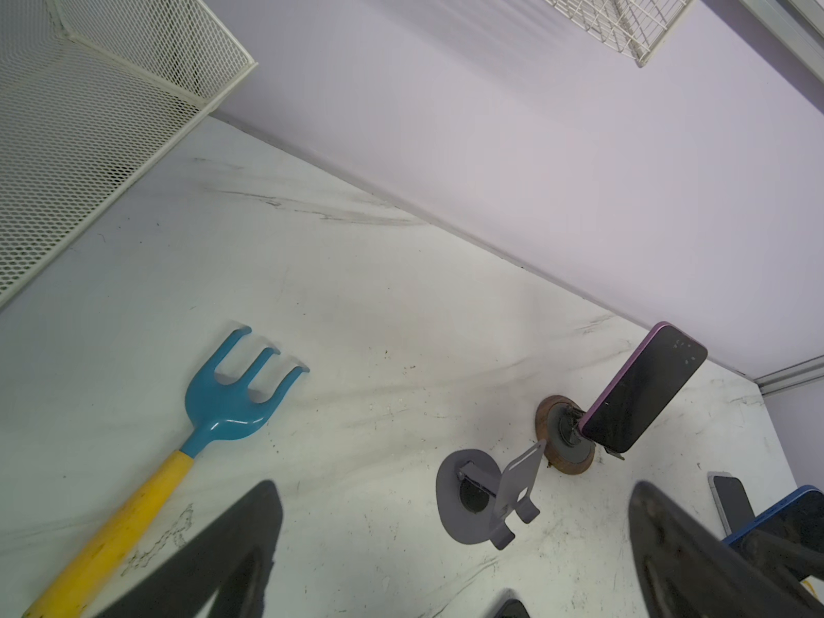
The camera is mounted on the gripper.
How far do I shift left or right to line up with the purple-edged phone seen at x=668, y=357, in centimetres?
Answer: right by 21.8
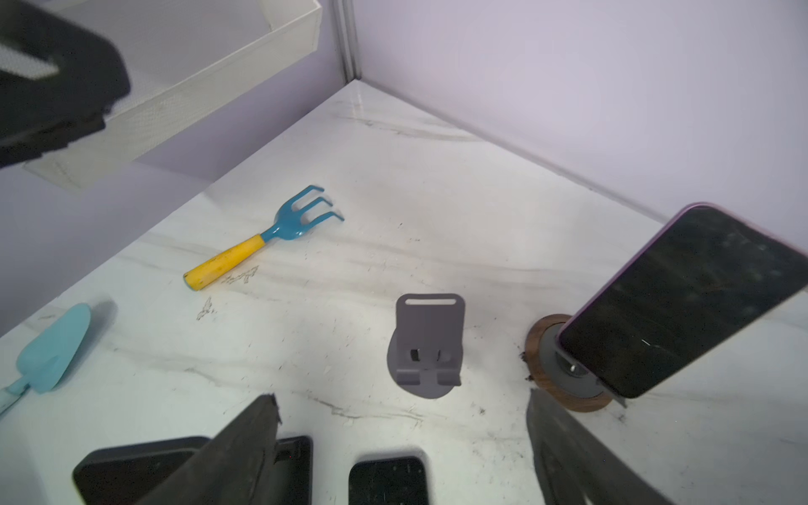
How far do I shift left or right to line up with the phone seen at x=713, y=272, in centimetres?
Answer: right by 20.6
